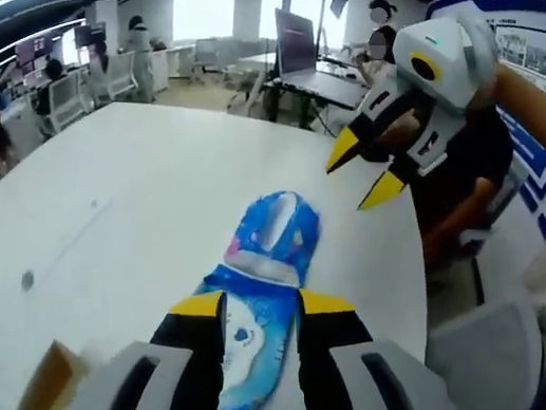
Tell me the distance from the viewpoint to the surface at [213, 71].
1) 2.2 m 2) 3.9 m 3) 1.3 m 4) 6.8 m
2)
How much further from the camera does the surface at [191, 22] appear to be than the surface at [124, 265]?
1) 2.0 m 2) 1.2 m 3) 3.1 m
3)
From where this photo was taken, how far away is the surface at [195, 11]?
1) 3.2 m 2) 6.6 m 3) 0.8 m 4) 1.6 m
1)
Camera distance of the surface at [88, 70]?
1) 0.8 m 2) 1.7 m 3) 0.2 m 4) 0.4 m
2)
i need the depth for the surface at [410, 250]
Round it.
0.3 m.
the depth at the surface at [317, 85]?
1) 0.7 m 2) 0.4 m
1)
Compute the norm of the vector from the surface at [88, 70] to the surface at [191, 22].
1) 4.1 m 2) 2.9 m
2)
